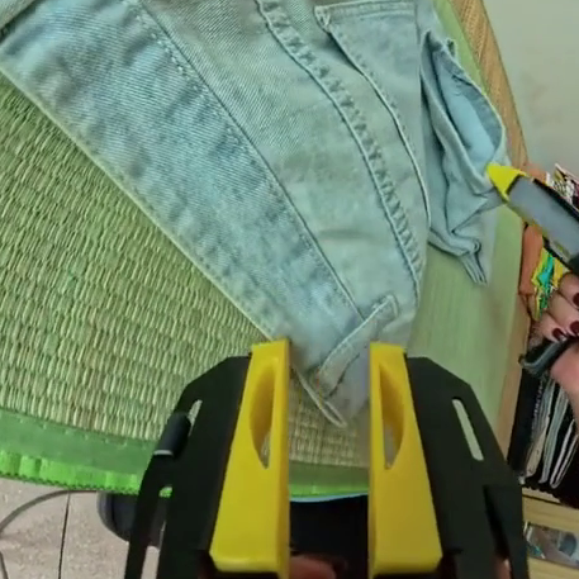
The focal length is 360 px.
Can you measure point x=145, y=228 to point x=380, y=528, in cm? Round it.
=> 17 centimeters
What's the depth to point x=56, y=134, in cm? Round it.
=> 15 centimeters
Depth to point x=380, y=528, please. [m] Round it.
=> 0.06 meters
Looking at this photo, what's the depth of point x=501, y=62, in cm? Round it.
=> 78 centimeters
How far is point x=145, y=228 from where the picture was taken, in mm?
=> 182 millimeters
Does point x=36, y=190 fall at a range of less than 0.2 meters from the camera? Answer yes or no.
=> yes
